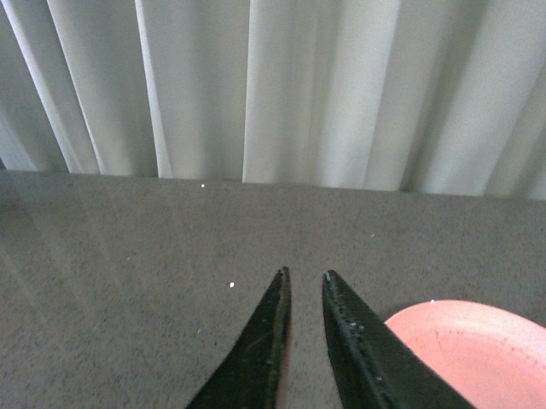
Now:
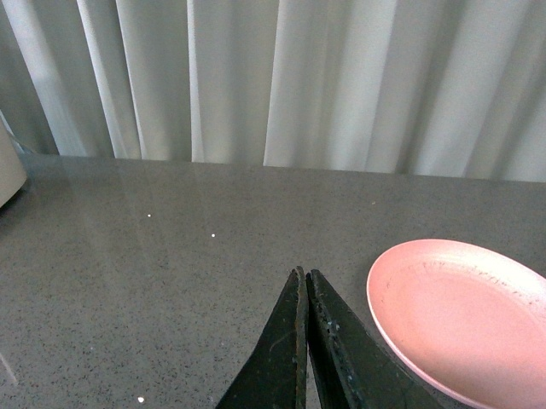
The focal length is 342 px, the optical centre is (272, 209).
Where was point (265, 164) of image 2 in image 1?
[245, 180]
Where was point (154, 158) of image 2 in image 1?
[115, 173]
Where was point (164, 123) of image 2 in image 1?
[122, 133]
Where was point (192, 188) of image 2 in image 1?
[154, 214]
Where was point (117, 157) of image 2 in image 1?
[71, 172]
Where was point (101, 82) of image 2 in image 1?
[39, 85]
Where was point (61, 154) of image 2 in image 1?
[8, 169]
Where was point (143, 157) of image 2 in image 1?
[102, 172]
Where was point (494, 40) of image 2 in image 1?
[531, 29]
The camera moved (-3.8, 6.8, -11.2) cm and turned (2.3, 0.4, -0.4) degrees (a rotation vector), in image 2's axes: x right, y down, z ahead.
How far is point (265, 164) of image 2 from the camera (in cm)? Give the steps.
In image 1: (245, 180)
Lens distortion: small
Corrected for the turn = (245, 180) rotated by (-2.3, -0.4, 0.4) degrees = (243, 194)
Shift in y = 194 - 164 = 30 px
Pixels from centre = 194 - 209 = -15 px
Depth = (focal length * move down - pixels from centre * move ahead) / shift = (342 * 6.8 - (-15) * (-11.2)) / 30 = (2325.6 - 168) / 30 = 2157.6 / 30 = 71.9 cm
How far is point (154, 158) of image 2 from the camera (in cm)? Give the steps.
In image 1: (115, 173)
Lens distortion: small
Corrected for the turn = (115, 173) rotated by (-2.3, -0.4, 0.4) degrees = (113, 186)
Shift in x = 113 - 154 = -41 px
Pixels from centre = 113 - 272 = -159 px
Depth = (focal length * move right - pixels from centre * move ahead) / shift = (342 * (-3.8) - (-159) * (-11.2)) / (-41) = (-1299.6 - 1780.8) / (-41) = -3080.4 / (-41) = 75.1 cm
